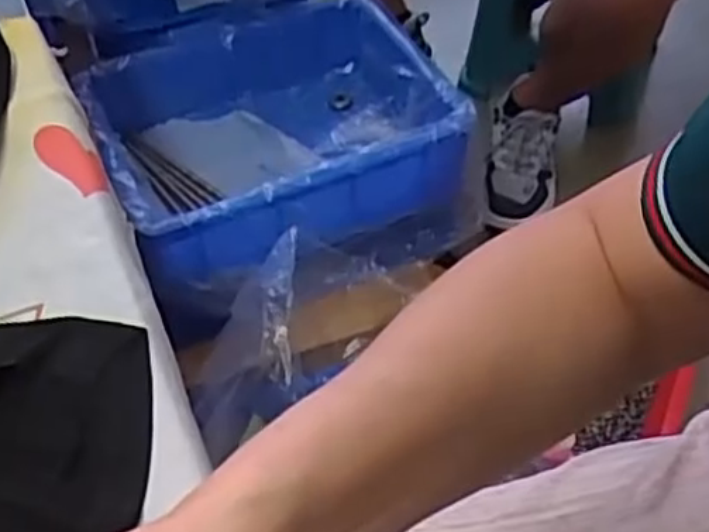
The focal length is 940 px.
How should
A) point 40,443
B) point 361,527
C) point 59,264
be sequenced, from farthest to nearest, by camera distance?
point 59,264
point 40,443
point 361,527

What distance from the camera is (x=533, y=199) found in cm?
138.6

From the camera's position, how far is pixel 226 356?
103.1 centimetres

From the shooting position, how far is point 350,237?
1.093m

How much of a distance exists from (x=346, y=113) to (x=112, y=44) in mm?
319

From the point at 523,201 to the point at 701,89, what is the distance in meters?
0.635

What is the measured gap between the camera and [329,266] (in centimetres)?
109.1

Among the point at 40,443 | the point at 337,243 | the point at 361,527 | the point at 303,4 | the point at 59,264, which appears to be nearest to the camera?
the point at 361,527

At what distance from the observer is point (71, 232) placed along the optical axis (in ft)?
1.234

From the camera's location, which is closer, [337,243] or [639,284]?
[639,284]

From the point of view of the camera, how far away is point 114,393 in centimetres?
32.8

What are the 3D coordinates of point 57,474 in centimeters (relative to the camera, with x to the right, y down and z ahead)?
(-9.6, 6.8, 30.1)

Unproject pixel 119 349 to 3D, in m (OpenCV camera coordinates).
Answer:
(-0.086, 0.030, 0.340)

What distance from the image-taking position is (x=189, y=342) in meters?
1.118

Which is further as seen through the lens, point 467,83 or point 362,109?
point 467,83

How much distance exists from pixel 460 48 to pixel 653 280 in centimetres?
137.6

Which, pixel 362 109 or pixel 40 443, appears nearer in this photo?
pixel 40 443

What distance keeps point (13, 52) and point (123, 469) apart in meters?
0.247

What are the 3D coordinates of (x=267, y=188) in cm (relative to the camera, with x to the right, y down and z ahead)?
(-9.5, -8.4, 101.7)

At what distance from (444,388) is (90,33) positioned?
1037 mm

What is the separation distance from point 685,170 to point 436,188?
0.819m

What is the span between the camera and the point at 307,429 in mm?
257

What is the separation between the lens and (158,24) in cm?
120.8
